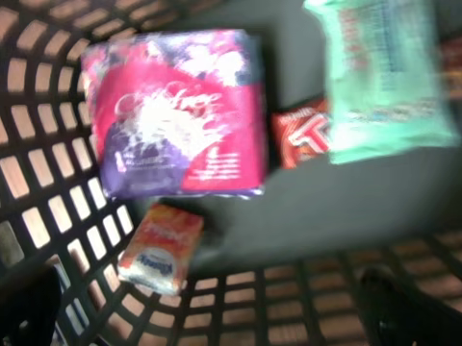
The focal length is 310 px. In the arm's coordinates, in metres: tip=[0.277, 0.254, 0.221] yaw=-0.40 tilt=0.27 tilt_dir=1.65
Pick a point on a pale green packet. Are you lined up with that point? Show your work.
Pale green packet: at (389, 107)
Where the gripper would land: (229, 179)
Error right in the picture ≈ 0.109 m
Error up in the picture ≈ 0.054 m
Picture right, in the arm's axes = (cos(yaw), sin(yaw)) = (cos(-0.40), sin(-0.40)) = (0.921, -0.389)
Picture up, in the arm's axes = (-sin(yaw), cos(yaw)) = (0.389, 0.921)
Move = error right × picture right + error up × picture up = 0.109 × (0.921, -0.389) + 0.054 × (0.389, 0.921) = (0.121, 0.007) m
Target = tip + move = (0.277, 0.254) + (0.121, 0.007) = (0.398, 0.261) m
Distance to move = √(0.121² + 0.007²) = 0.121 m
Lined up (within 0.02 m)? 0.121 ≥ 0.02, so no
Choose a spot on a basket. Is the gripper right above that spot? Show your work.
Basket: at (6, 210)
Where the gripper would land: (229, 179)
Error right in the picture ≈ -0.131 m
Error up in the picture ≈ -0.011 m
Picture right, in the arm's axes = (cos(yaw), sin(yaw)) = (cos(-0.40), sin(-0.40)) = (0.921, -0.389)
Picture up, in the arm's axes = (-sin(yaw), cos(yaw)) = (0.389, 0.921)
Move = error right × picture right + error up × picture up = -0.131 × (0.921, -0.389) + (-0.011) × (0.389, 0.921) = (-0.125, 0.041) m
Target = tip + move = (0.277, 0.254) + (-0.125, 0.041) = (0.152, 0.295) m
Distance to move = √((-0.125)² + 0.041²) = 0.132 m
Lined up (within 0.02 m)? 0.132 ≥ 0.02, so no
